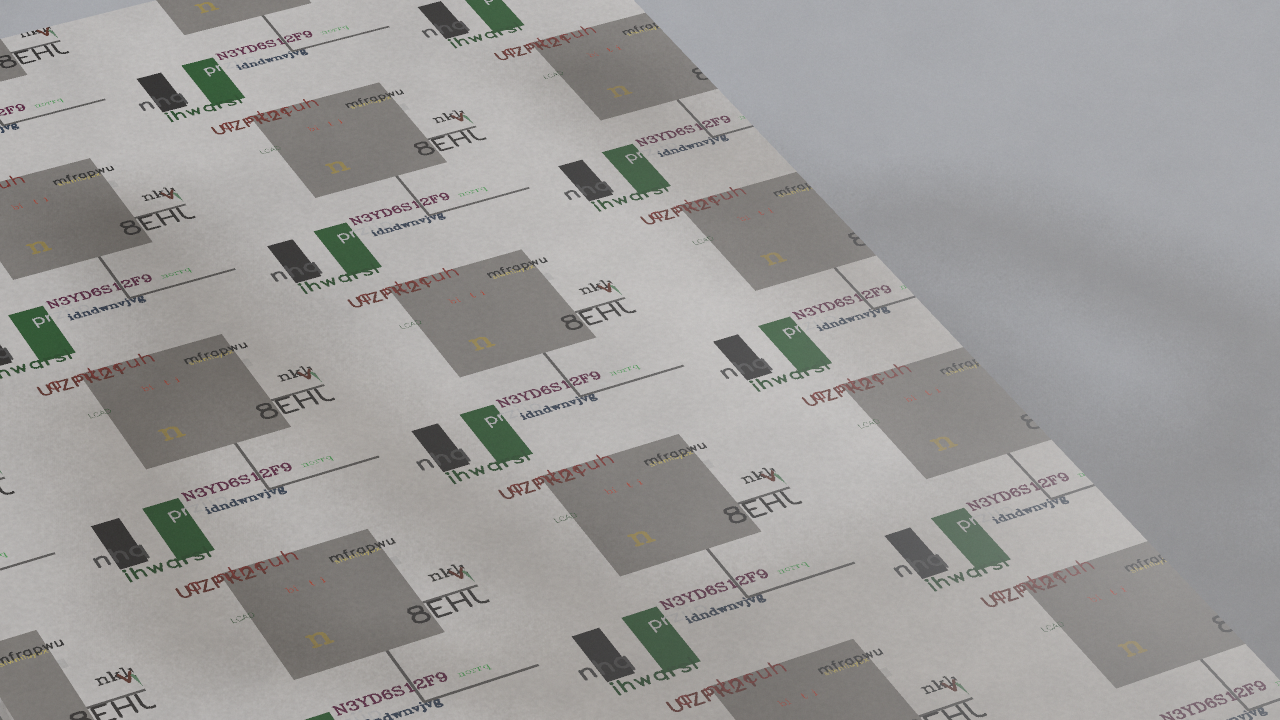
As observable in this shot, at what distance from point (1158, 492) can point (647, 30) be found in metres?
0.13

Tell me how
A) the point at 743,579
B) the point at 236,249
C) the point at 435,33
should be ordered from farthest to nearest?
the point at 435,33 → the point at 236,249 → the point at 743,579

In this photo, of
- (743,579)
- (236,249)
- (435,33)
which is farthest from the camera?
(435,33)

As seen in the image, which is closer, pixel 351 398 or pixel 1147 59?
pixel 351 398

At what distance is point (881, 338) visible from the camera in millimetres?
683

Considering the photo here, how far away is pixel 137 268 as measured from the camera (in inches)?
27.14

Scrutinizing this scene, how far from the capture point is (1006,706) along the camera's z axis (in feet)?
2.03

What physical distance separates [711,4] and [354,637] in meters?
0.19

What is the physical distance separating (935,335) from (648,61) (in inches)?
3.30

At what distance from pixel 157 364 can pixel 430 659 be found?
7.7cm

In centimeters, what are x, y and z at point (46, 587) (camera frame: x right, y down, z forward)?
(-8.3, 3.2, 63.0)

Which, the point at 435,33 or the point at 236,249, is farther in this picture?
the point at 435,33

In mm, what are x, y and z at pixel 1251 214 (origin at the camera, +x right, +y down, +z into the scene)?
(99, -24, 730)

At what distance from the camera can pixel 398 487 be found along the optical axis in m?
0.65

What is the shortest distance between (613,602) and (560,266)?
0.08 m

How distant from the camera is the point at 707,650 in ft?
2.05

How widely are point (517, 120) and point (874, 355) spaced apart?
0.08m

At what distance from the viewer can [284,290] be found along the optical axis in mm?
686

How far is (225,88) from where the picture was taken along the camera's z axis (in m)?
0.73

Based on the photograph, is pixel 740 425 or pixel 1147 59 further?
pixel 1147 59

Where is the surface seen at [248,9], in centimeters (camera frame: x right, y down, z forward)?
(-6.5, -5.8, 74.7)

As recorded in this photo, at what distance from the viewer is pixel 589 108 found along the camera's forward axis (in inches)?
28.68

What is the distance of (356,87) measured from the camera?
0.73 meters
